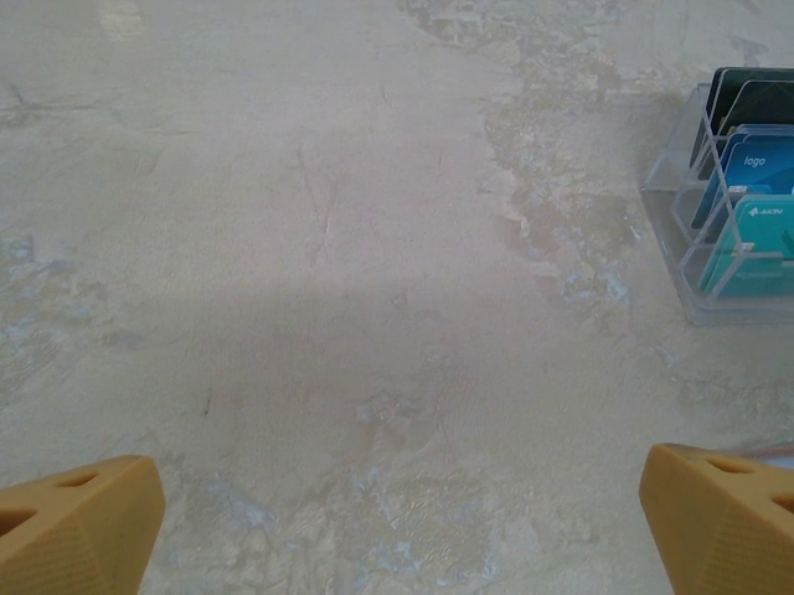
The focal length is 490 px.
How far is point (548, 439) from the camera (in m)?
0.233
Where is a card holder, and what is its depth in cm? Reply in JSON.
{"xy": [751, 290], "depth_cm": 26.6}
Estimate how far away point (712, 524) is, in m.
0.075
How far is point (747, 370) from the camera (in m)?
0.260
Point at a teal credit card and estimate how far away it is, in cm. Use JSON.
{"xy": [764, 216], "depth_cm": 24.8}
